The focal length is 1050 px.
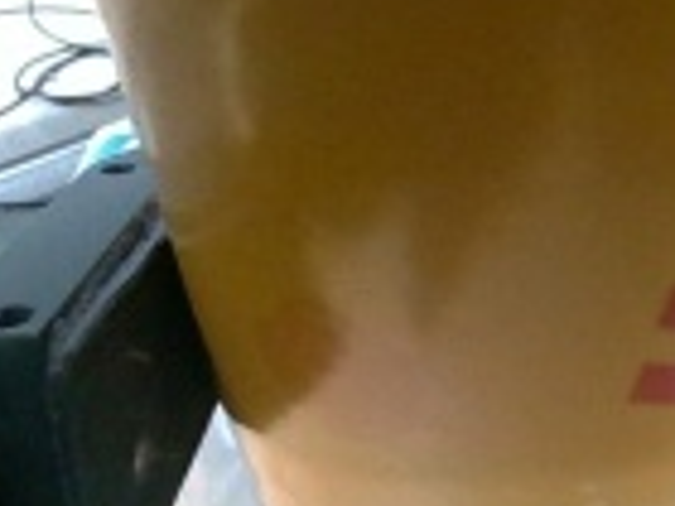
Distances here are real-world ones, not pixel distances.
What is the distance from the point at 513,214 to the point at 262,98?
0.046 feet

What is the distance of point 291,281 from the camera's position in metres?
0.06

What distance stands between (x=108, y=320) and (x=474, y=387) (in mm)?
32

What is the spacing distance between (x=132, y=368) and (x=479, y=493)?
3.0 centimetres

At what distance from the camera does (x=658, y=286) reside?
0.05 meters

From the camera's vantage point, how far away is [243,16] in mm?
51

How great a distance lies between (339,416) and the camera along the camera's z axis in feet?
0.23

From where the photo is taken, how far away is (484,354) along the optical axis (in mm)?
60

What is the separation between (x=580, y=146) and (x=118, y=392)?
4.8cm

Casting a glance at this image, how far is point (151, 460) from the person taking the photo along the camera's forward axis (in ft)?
0.30

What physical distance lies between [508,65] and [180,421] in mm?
58

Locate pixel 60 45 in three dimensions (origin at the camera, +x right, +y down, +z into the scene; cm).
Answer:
(-56.6, -43.6, 229.7)

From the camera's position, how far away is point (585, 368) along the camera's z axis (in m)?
0.06

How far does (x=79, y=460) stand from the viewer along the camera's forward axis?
0.08m

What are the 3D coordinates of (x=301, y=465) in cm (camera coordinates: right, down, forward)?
(-0.2, 1.6, 8.1)

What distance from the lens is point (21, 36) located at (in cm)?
234.9

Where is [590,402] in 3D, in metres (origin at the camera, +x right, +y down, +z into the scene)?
(0.015, 0.009, 0.061)
